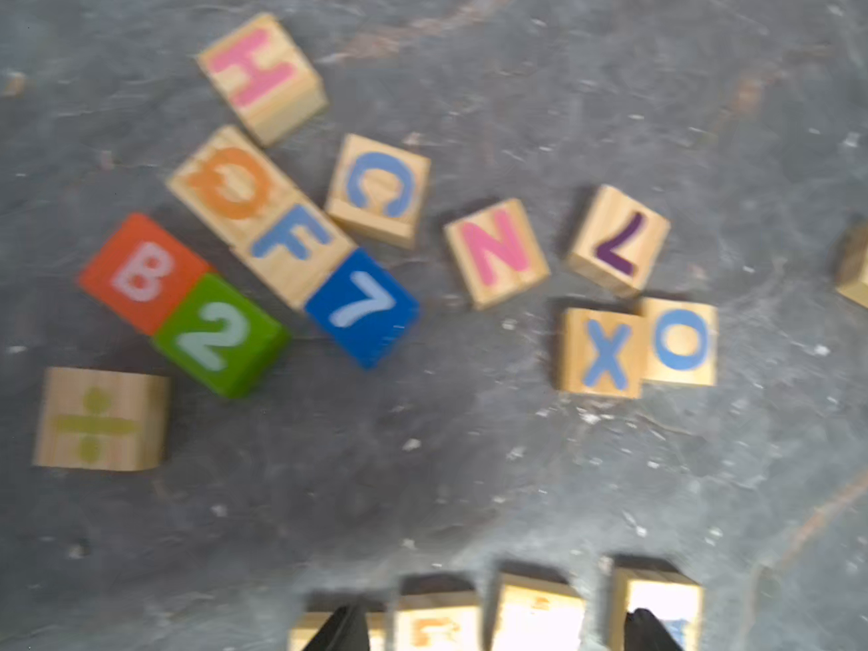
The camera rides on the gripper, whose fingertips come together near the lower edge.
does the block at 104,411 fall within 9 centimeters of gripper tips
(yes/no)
No.
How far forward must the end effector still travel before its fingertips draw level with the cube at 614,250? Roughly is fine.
11 centimeters.
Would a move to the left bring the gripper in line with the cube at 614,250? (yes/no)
No.
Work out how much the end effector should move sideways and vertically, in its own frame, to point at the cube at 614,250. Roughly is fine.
Right by 5 centimeters, up by 5 centimeters.
